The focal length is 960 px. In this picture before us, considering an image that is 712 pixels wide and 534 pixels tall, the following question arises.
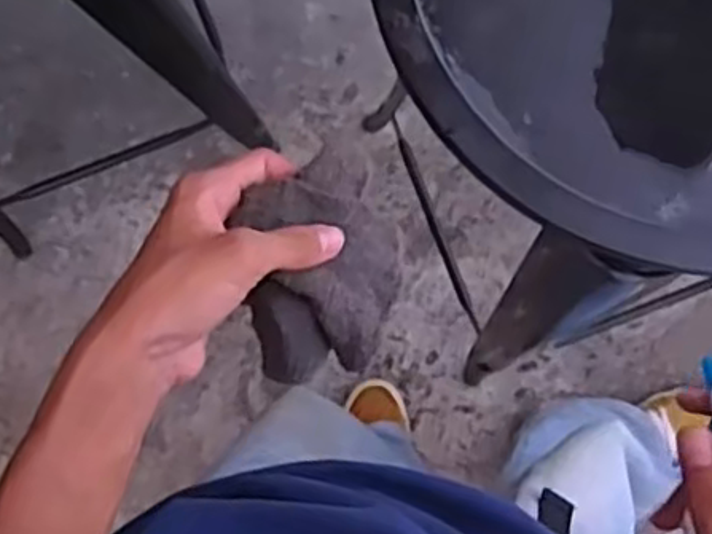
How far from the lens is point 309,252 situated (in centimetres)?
43.8

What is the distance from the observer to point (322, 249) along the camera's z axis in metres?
0.445

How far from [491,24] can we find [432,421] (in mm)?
818

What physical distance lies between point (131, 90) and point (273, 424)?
760mm

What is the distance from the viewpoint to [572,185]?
2.011 feet

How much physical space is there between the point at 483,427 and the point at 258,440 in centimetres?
65.3

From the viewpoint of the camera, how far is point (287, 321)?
18.05 inches

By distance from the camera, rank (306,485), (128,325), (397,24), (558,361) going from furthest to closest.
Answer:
(558,361)
(397,24)
(306,485)
(128,325)

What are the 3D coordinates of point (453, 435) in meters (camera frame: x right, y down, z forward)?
(0.137, 0.237, 1.350)

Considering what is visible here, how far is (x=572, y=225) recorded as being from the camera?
24.31 inches

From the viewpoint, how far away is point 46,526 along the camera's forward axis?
15.07 inches

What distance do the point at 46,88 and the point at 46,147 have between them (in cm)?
9.8

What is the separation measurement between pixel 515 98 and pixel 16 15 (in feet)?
3.463

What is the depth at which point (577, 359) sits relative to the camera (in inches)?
53.60

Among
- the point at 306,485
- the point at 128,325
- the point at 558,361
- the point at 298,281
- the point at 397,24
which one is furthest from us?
the point at 558,361

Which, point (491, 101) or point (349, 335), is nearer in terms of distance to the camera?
point (349, 335)

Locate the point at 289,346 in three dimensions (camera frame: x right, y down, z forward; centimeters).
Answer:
(-3.2, 3.8, 46.4)

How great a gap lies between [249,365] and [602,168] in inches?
32.97

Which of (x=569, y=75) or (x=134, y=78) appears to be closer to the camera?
(x=569, y=75)

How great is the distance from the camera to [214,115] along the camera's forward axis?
117.4 cm

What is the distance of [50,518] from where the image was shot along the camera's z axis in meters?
0.384

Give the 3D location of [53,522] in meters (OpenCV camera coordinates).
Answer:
(-0.121, 0.102, 0.384)

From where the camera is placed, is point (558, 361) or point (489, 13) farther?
point (558, 361)
